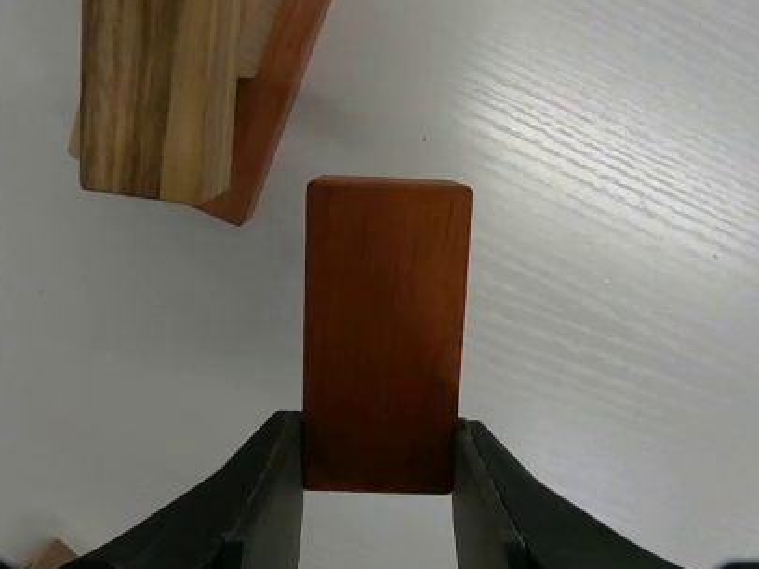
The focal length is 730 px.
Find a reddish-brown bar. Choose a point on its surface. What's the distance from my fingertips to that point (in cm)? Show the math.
Where the fingertips would meet: pixel (373, 435), depth ≈ 14.9 cm
Reddish-brown bar: pixel (387, 240), depth ≈ 13.1 cm
Ahead = object depth − fingertip depth = 13.1 − 14.9 = -1.8 cm
Right of the fingertips ≈ 0.3 cm
Down from the fingertips ≈ -3.7 cm
Total distance = √(ahead² + right² + down²) = √((-1.8)² + 0.3² + (-3.7)²) = 4.1 cm
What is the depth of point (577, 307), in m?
0.254
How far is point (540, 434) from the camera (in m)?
0.269
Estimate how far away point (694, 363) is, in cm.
25.8
